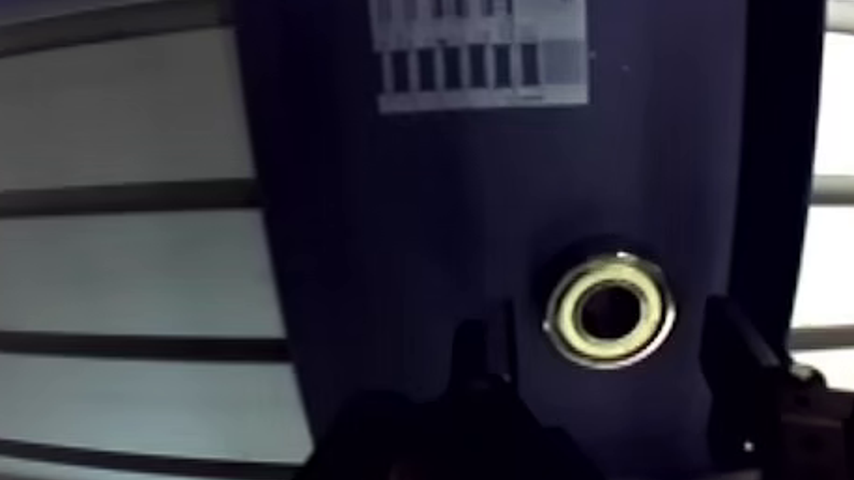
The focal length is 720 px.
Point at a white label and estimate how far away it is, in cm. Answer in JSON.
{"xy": [479, 34], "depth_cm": 16.2}
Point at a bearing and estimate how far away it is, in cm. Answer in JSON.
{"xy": [610, 307], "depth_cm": 18.6}
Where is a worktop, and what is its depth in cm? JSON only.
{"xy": [70, 120], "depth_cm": 17.4}
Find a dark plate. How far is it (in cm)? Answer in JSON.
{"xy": [391, 232], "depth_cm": 18.3}
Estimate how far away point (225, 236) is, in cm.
19.1
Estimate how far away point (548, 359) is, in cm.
19.6
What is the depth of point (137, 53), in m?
0.167
